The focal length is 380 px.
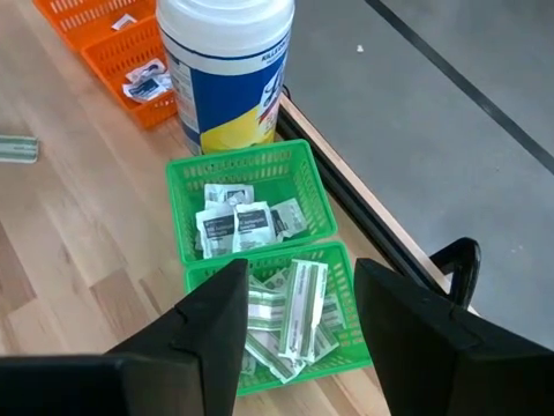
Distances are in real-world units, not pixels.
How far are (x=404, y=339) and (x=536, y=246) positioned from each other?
1.657m

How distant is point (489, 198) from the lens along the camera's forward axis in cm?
148.7

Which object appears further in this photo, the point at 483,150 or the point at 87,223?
the point at 483,150

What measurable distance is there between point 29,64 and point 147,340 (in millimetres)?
553

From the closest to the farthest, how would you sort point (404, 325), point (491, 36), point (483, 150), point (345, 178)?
point (404, 325) < point (345, 178) < point (483, 150) < point (491, 36)

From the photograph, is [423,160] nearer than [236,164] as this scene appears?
No

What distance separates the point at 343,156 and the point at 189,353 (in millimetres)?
1477

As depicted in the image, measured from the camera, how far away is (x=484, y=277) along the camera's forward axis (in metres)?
1.345

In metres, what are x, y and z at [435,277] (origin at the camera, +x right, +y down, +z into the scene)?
(0.168, 0.074, 0.398)

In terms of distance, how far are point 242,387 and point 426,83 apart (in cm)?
172.5

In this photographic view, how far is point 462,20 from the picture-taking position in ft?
6.286

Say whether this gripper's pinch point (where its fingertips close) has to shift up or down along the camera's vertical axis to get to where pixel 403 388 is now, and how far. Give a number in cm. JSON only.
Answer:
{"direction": "down", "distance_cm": 1.9}

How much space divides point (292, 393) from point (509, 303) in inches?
49.81

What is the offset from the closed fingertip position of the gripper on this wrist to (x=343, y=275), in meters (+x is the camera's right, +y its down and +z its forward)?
(0.054, 0.046, 0.247)

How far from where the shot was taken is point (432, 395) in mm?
66

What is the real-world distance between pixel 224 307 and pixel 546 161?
1931 millimetres

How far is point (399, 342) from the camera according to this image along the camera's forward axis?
0.077 meters

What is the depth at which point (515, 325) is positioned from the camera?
128.5 centimetres

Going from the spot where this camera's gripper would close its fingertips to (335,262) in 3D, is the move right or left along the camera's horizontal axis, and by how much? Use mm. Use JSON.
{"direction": "right", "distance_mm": 48}

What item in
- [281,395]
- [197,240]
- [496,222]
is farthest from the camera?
[496,222]

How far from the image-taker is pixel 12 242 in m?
0.380

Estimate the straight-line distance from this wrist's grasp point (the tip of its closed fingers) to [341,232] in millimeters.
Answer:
322

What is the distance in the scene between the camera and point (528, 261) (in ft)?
4.570

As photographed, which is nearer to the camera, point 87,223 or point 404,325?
point 404,325

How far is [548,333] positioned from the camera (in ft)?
4.223

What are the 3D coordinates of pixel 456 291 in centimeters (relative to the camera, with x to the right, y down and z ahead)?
(18.0, 8.4, 37.6)

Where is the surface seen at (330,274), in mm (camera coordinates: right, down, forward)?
(54, 67, 377)
